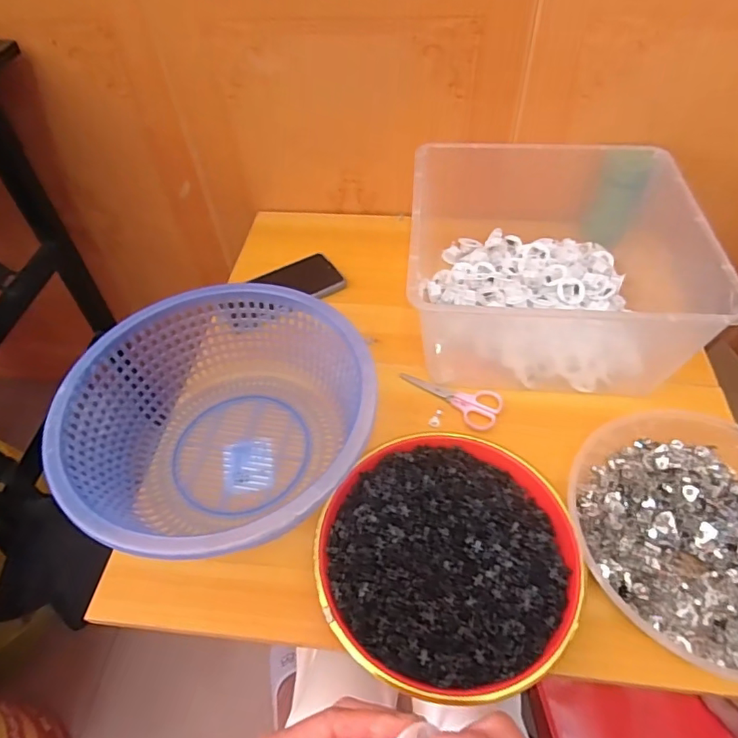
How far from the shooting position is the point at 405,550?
43.2 centimetres

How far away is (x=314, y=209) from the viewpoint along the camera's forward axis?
0.801 meters

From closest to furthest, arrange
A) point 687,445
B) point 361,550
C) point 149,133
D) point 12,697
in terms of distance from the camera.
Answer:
point 361,550 < point 687,445 < point 149,133 < point 12,697

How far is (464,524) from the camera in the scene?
0.444 metres

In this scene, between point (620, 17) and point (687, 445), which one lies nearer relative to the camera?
point (687, 445)

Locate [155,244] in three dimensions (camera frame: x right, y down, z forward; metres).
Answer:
(-0.380, -0.221, 0.904)

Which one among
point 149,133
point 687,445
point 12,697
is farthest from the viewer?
point 12,697

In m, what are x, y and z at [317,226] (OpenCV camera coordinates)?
(-0.079, -0.222, 0.790)

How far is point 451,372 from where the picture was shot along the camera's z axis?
570 mm

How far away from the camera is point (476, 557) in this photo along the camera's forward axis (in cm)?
43.1

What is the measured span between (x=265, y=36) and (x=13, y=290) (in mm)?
477

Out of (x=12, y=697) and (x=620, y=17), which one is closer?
(x=620, y=17)

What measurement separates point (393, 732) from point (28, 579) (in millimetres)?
765

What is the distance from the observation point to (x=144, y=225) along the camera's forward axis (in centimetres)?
88.2

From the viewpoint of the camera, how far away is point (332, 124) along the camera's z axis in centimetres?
69.4

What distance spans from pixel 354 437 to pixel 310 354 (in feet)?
0.517

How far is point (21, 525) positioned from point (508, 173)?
2.807ft

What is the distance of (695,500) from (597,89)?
487 millimetres

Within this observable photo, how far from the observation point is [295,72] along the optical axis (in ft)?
2.134

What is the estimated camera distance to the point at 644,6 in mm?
547

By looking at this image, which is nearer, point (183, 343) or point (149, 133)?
point (183, 343)

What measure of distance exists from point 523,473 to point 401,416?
13.6cm

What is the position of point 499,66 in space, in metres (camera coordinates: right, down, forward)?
(0.155, -0.360, 0.606)
